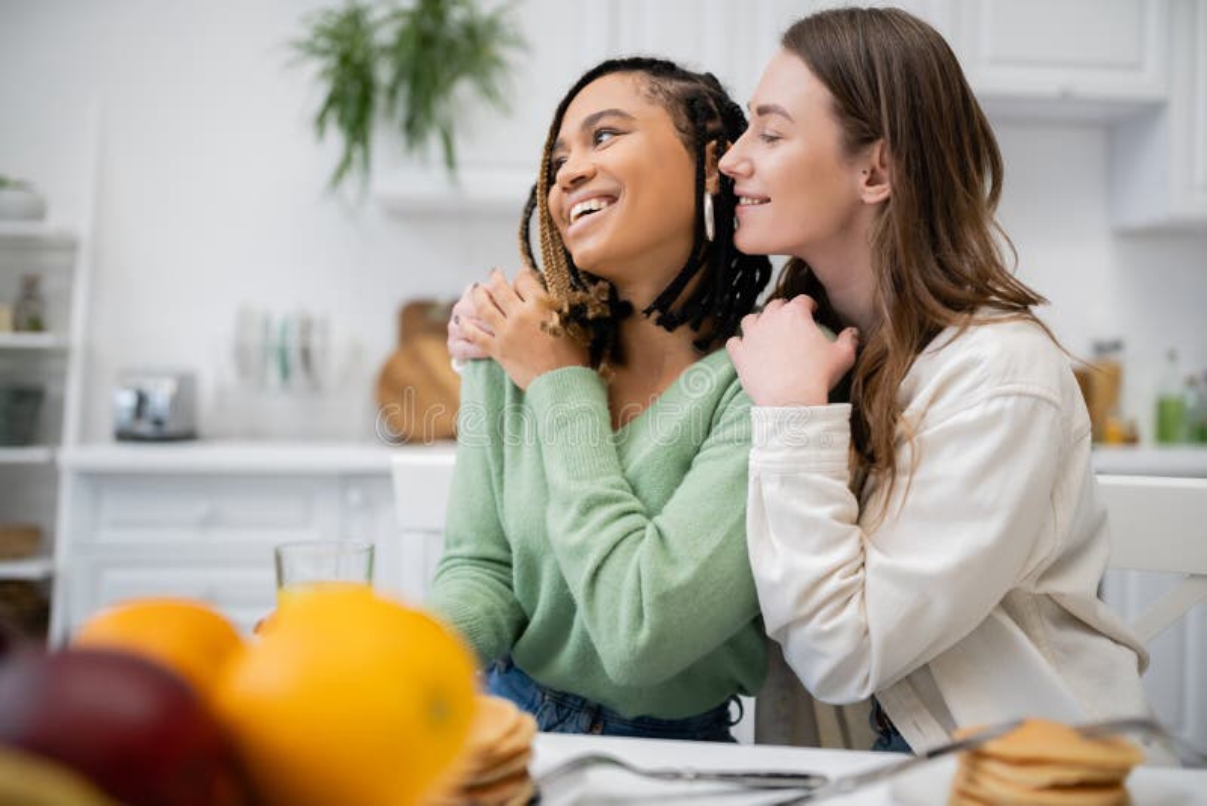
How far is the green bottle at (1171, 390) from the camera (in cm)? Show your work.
Opposite edges: (1171, 347), (1170, 445)
True size ≈ 29.1 cm
Size in the image = sqrt((1171 - 1170)^2 + (445 - 347)^2) = 98 px
Focal length ≈ 960 px
Depth = focal length * true size / size in the image = 960 * 29.1 / 98 = 285.1 cm
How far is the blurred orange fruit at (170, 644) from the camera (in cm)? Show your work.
Opposite edges: (98, 613), (227, 663)
True size ≈ 5.7 cm
Size in the image = sqrt((227 - 98)^2 + (663 - 613)^2) = 138 px
Depth = focal length * true size / size in the image = 960 * 5.7 / 138 = 39.7 cm
